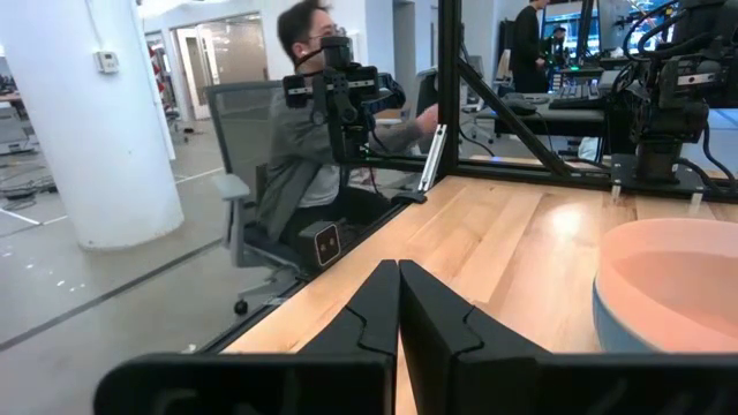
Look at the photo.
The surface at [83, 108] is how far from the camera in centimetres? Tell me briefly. That's 204.7 centimeters.
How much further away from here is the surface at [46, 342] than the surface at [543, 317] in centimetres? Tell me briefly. 118.0 centimeters, approximately.
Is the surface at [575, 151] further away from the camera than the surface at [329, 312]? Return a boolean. true
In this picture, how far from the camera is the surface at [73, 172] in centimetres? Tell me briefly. Depth: 216.8 centimeters.
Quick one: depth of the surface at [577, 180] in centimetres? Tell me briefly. 67.4 centimeters from the camera.
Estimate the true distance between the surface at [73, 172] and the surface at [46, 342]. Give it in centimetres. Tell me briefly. Approximately 107.4 centimeters.
